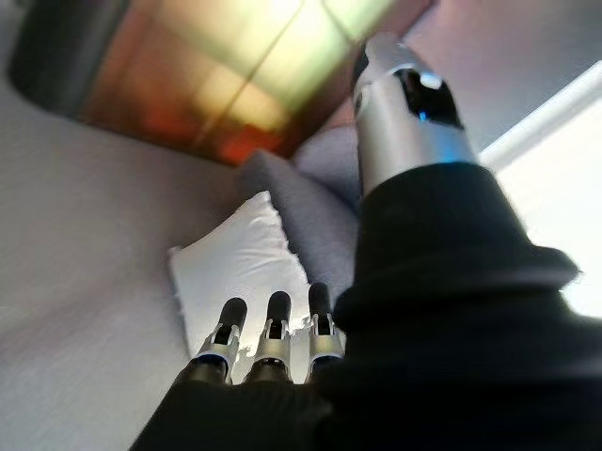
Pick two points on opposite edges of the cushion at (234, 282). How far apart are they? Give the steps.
Real size ≈ 32.4 cm
Opposite edges: (182, 306), (294, 256)
Size in pixels = √((294 − 182)² + (306 − 256)²) = 123 px
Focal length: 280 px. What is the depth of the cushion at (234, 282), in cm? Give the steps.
Depth = focal length × real size ÷ size in pixels = 280 × 32.4 ÷ 123 = 73.8 cm
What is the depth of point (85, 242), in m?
0.734
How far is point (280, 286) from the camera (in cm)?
68.3
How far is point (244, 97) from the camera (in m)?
1.259
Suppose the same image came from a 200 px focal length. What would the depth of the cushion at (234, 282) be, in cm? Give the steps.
Depth = focal length × real size ÷ size in pixels = 200 × 32.4 ÷ 123 = 52.7 cm
